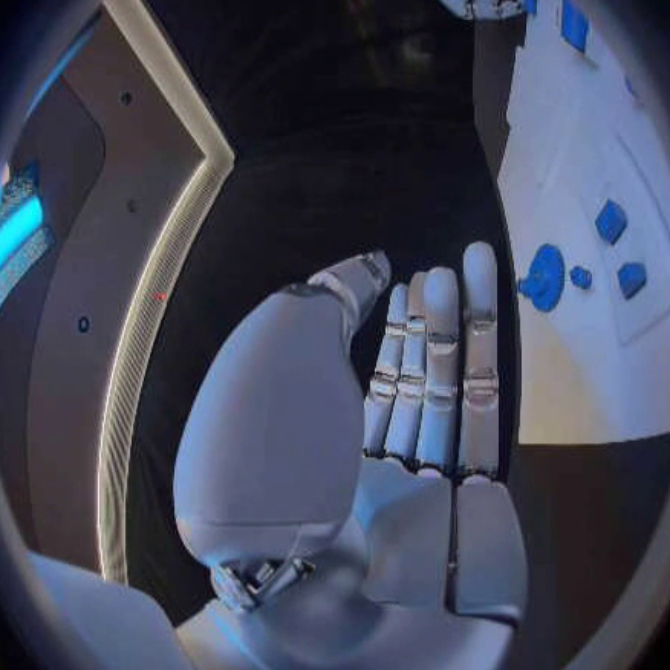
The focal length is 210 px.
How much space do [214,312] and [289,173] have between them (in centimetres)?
72.7

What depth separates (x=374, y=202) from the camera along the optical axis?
2.434ft

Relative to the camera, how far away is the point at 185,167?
1.145 m

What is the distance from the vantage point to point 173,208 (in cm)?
112.0

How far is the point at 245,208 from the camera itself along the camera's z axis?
1.077 meters

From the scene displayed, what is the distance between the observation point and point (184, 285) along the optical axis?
1.112 meters

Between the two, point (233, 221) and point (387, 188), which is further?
point (233, 221)

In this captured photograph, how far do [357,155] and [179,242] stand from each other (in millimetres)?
1258

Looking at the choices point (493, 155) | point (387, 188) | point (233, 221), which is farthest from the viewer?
point (233, 221)

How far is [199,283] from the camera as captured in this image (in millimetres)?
1040

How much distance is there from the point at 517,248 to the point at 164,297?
5.503 feet

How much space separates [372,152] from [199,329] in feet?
3.627

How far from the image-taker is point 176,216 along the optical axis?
1.139 meters

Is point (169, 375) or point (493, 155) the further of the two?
point (169, 375)

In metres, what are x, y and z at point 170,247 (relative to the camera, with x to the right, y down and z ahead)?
(-1.148, -0.487, 1.125)

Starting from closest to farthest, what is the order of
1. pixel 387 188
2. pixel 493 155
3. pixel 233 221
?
pixel 493 155 → pixel 387 188 → pixel 233 221

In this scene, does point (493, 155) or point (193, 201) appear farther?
point (193, 201)

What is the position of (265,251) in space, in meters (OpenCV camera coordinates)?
(-0.321, -0.307, 0.893)

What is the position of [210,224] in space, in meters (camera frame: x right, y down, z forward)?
(-0.867, -0.613, 1.207)

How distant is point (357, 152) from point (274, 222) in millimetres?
497

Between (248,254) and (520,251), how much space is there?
1.018 meters

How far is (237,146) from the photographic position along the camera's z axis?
143.2cm

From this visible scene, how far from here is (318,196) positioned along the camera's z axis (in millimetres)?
867
